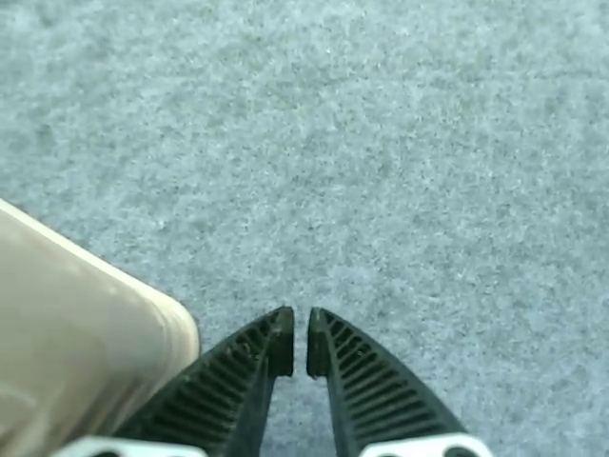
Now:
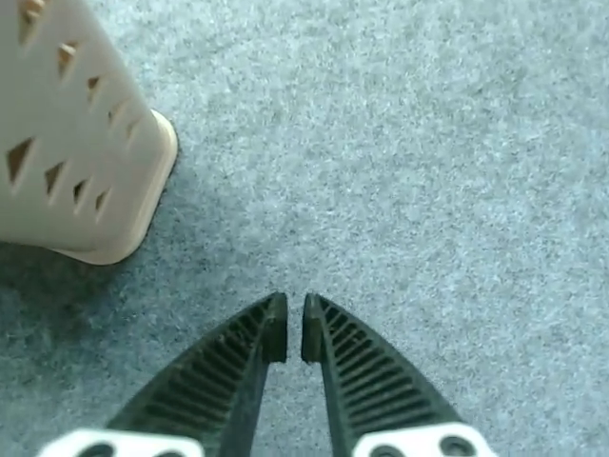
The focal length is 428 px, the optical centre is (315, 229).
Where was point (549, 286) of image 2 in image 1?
out of view
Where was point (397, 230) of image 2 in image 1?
[515, 341]
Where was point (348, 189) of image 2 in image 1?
[462, 274]
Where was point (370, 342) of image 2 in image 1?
on the gripper
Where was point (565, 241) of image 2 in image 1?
out of view
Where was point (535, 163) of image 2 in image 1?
out of view
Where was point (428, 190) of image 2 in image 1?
[561, 296]
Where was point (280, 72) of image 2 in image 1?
[402, 105]
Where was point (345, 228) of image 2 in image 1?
[450, 324]
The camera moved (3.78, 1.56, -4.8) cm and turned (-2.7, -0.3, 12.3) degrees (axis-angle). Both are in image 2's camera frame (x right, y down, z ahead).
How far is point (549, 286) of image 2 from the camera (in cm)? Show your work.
In image 1: out of view, so can't triangulate
Estimated depth ≈ 20.2 cm
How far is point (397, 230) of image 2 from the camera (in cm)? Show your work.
In image 1: (515, 341)
Lens distortion: small
Corrected for the turn = (515, 341) rotated by (2.7, 0.3, -12.3) degrees = (533, 275)
Shift in x = 533 − 397 = 136 px
Pixels from centre = 533 − 315 = 218 px
Depth = (focal length × move right − pixels from centre × move ahead) / shift = (428 × 3.78 − 218 × (-4.8)) / 136 = (1617.84 − (-1046.4)) / 136 = 2664.24 / 136 = 19.6 cm
